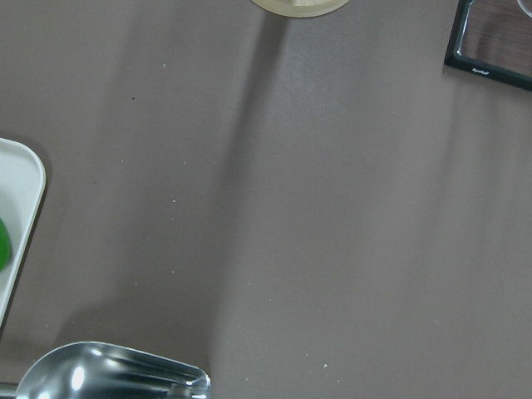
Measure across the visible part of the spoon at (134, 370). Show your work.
Actual size ≈ 13.2 cm
Edge pixels: (28, 370), (201, 370)
Size in the image = 201 − 28 = 173 px
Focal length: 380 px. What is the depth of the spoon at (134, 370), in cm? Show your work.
Distance = focal length × actual size ÷ size in the image = 380 × 13.2 ÷ 173 = 29.0 cm
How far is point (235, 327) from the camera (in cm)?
34.7
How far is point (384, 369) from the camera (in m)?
0.348
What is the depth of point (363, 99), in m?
0.373
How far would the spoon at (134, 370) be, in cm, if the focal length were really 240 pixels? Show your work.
Distance = focal length × actual size ÷ size in the image = 240 × 13.2 ÷ 173 = 18.3 cm
